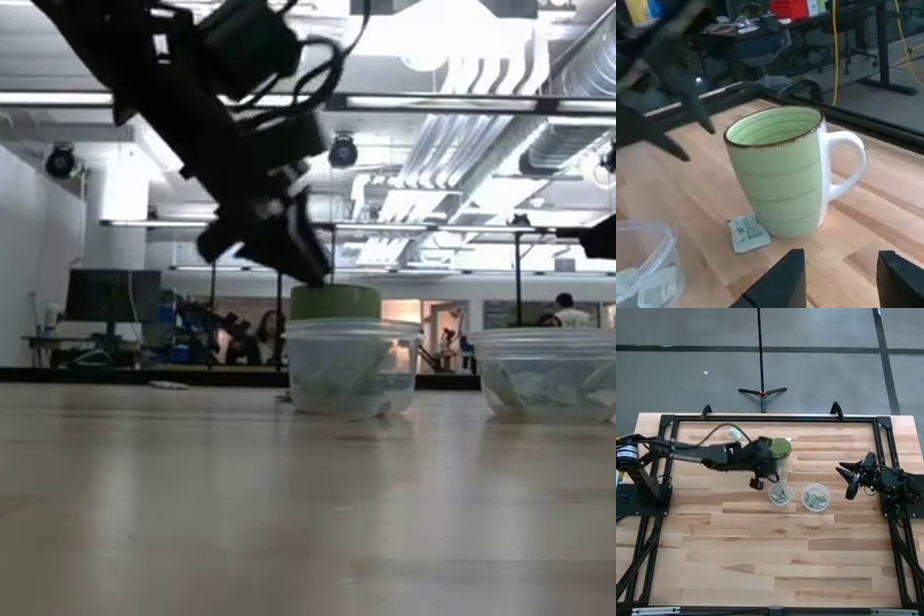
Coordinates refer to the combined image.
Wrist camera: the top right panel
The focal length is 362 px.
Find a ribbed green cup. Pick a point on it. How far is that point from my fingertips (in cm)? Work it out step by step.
Where the fingertips would meet: at (847, 263), depth ~ 10.9 cm
Ribbed green cup: at (779, 167), depth ~ 28.7 cm
Ahead = object depth - fingertip depth = 28.7 - 10.9 = 17.8 cm
Right of the fingertips ~ -3.6 cm
Down from the fingertips ~ -4.6 cm
Distance = sqrt(ahead**2 + right**2 + down**2) = sqrt(17.8**2 + (-3.6)**2 + (-4.6)**2) = 18.7 cm
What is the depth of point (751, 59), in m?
3.149
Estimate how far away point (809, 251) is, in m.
0.321
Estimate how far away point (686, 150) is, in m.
0.579
